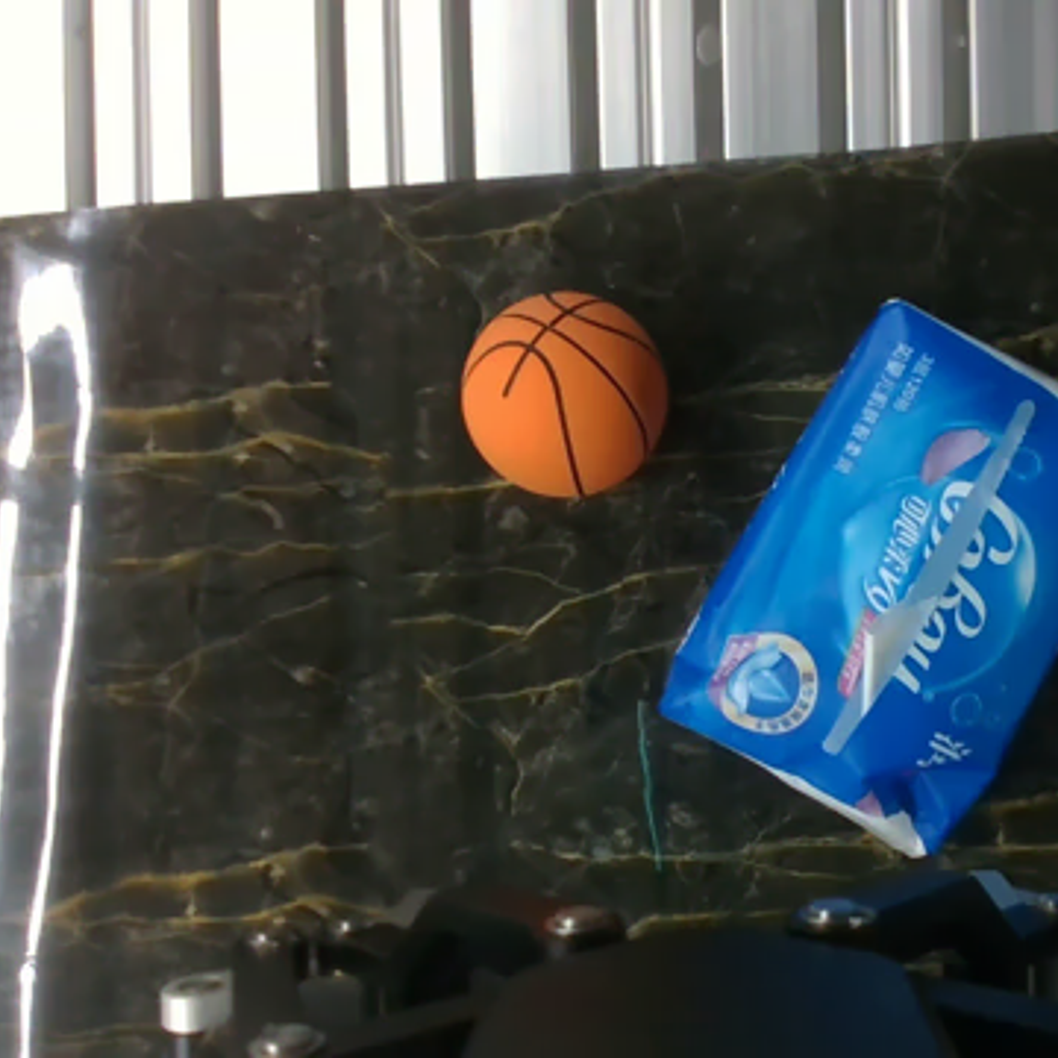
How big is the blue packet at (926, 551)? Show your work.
Actual size ≈ 13.5 cm
Edge pixels: (794, 782), (1030, 372)
Apparent size = √((1030 − 794)² + (782 − 372)²) = 473 px
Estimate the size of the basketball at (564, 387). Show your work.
Actual size ≈ 5.8 cm
Edge pixels: (564, 292), (564, 495)
Apparent size = 495 − 292 = 203 px
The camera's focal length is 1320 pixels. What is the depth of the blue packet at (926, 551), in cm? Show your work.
Depth = focal length × actual size ÷ apparent size = 1320 × 13.5 ÷ 473 = 37.7 cm
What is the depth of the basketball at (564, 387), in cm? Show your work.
Depth = focal length × actual size ÷ apparent size = 1320 × 5.8 ÷ 203 = 37.7 cm
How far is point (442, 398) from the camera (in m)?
0.422
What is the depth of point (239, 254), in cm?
42.0
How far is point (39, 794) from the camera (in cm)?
41.8
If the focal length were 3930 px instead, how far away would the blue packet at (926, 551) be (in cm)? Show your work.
Depth = focal length × actual size ÷ apparent size = 3930 × 13.5 ÷ 473 = 112.2 cm
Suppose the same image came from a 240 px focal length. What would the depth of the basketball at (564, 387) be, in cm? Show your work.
Depth = focal length × actual size ÷ apparent size = 240 × 5.8 ÷ 203 = 6.9 cm
